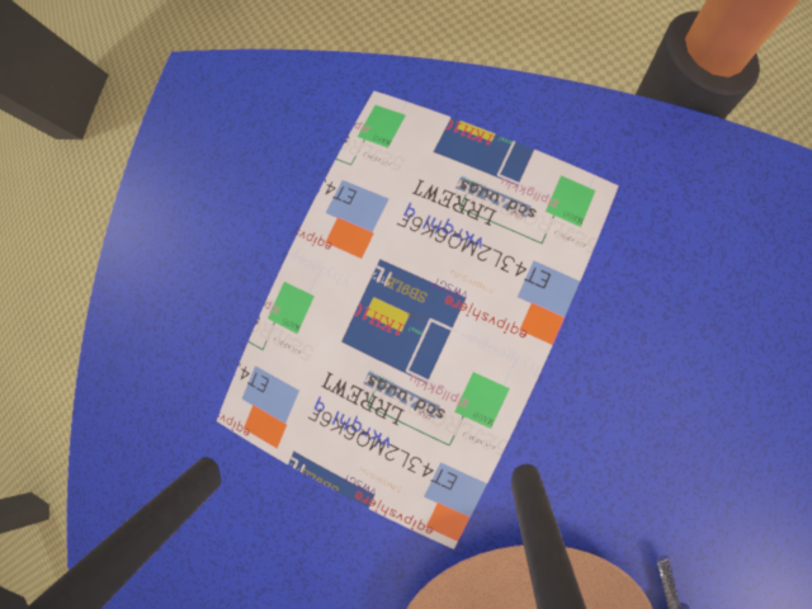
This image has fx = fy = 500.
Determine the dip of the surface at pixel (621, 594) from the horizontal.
Approximately 32°
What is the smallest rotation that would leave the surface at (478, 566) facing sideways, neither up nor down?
Approximately 58°
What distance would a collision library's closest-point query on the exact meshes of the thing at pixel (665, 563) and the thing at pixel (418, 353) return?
Approximately 141mm
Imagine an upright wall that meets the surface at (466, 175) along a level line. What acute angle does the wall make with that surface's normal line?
Approximately 0°
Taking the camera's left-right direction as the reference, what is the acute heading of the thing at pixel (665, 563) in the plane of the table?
Approximately 72°
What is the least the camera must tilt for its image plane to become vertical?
Approximately 78°
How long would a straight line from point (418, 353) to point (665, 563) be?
Approximately 241mm
